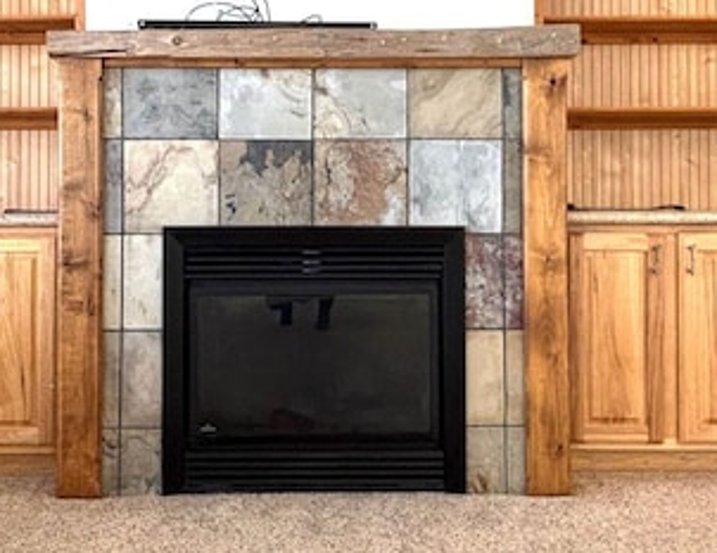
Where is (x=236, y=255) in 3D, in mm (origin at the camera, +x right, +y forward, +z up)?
(-396, 3020, 72)

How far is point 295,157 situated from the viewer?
3.00 m

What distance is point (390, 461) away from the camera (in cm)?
308

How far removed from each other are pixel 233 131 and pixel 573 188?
1.60 metres

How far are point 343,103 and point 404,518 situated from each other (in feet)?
4.19

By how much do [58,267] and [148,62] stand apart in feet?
2.35

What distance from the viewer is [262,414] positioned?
3.07m

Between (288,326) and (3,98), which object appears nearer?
(288,326)

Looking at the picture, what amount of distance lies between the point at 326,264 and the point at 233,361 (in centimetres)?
43

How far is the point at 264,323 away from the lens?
3065 millimetres

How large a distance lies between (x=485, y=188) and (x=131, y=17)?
1450 mm

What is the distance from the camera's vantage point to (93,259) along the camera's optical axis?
295 cm

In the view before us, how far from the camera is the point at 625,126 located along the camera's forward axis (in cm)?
392

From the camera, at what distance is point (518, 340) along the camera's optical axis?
3.07 m

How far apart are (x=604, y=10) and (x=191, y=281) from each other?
211 cm

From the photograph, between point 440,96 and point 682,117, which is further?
point 682,117

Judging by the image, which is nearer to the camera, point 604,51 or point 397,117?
point 397,117

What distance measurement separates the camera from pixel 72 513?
111 inches

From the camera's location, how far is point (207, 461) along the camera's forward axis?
10.0 feet

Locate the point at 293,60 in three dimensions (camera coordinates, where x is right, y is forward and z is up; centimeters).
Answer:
(-21, 298, 70)

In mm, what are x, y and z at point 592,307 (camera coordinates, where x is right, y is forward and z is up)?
(790, 3267, -97)
